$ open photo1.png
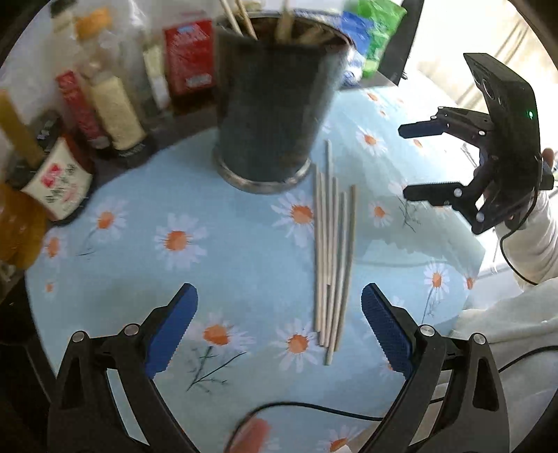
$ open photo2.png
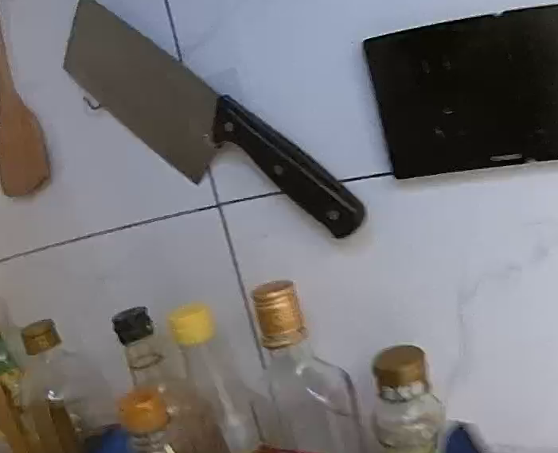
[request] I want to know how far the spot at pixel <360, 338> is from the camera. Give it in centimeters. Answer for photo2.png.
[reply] 34.4 cm
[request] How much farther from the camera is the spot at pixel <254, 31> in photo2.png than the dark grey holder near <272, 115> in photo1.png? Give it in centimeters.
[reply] 18.7 cm
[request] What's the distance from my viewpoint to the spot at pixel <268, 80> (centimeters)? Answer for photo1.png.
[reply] 10.9 cm
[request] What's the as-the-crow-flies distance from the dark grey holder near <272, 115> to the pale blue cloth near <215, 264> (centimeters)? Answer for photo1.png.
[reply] 13.7 cm
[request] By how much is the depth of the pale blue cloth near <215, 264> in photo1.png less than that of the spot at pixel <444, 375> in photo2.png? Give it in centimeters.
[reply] 12.9 cm
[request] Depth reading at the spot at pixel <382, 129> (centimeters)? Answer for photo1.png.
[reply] 31.8 cm
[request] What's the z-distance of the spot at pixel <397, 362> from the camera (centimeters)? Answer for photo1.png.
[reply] 6.3 cm
